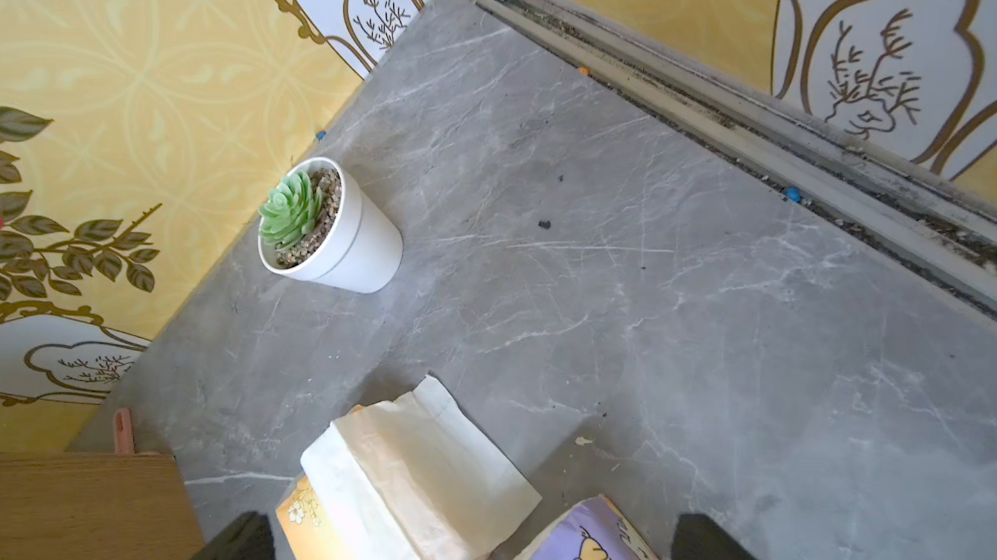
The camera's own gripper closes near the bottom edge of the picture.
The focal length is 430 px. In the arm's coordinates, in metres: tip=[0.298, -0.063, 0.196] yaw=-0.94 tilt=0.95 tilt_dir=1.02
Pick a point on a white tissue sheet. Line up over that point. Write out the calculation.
White tissue sheet: pixel (424, 494)
Where the gripper would land: (610, 504)
Offset right in the image ≈ -0.110 m
Offset up in the image ≈ 0.002 m
Image right, in the arm's axes = (cos(yaw), sin(yaw)) = (cos(-0.94), sin(-0.94)) = (0.590, -0.808)
Image up, in the arm's axes = (-sin(yaw), cos(yaw)) = (0.808, 0.590)
Move = offset right · image right + offset up · image up = -0.110 · (0.590, -0.808) + 0.002 · (0.808, 0.590) = (-0.063, 0.090) m
Target = tip + move = (0.298, -0.063) + (-0.063, 0.090) = (0.235, 0.027) m
Length of the move = √((-0.063)² + 0.090²) = 0.110 m
Lined up before the move (within 0.02 m)? 0.110 ≥ 0.02, so no
